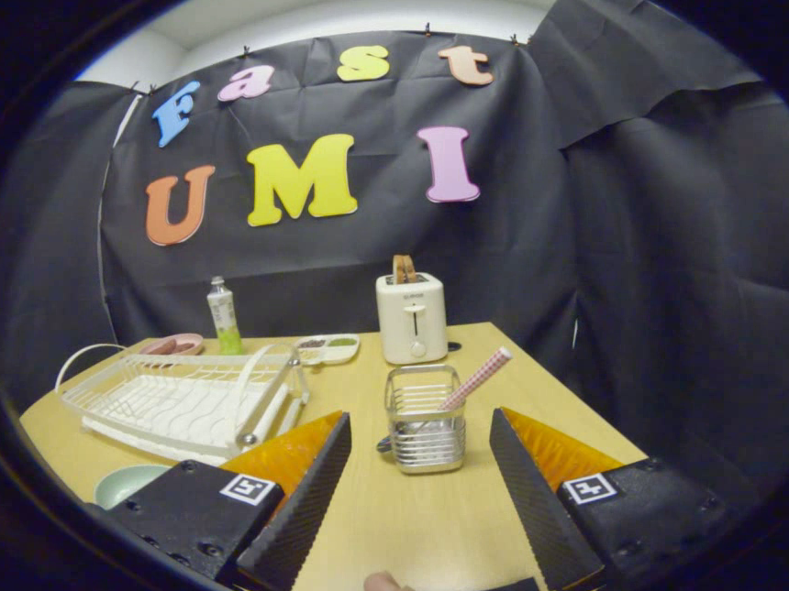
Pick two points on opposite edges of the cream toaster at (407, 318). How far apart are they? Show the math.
Actual span ≈ 11.7 cm
Edges: (379, 321), (445, 315)
Span in the image = √((445 - 379)² + (321 - 315)²) = 66 px
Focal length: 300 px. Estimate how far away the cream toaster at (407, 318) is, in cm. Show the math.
Depth = focal length × actual span / span in the image = 300 × 11.7 / 66 = 53.2 cm
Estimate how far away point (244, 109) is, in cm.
65.3
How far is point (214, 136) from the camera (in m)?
0.65
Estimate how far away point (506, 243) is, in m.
0.87
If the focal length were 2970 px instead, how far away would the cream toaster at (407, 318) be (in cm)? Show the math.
Depth = focal length × actual span / span in the image = 2970 × 11.7 / 66 = 526.5 cm
